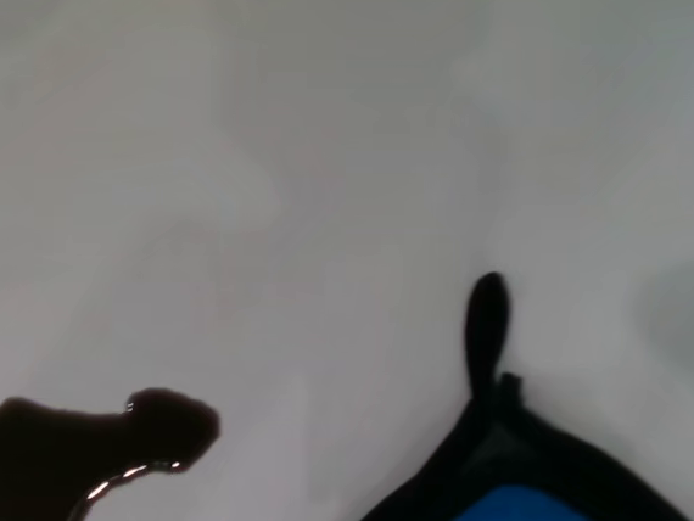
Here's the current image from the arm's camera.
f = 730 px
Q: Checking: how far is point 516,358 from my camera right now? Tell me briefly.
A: The depth is 28.4 centimeters.
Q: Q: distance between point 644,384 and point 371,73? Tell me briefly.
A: Roughly 16.8 centimeters in a straight line.
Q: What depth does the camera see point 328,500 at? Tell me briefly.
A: 26.8 centimeters.
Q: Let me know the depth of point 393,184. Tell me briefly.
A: Its depth is about 30.6 centimeters.
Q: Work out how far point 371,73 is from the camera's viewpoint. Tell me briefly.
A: Depth: 31.9 centimeters.
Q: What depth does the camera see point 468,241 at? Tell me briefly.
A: Roughly 29.8 centimeters from the viewpoint.
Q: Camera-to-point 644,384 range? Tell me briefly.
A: It's 28.0 centimeters away.
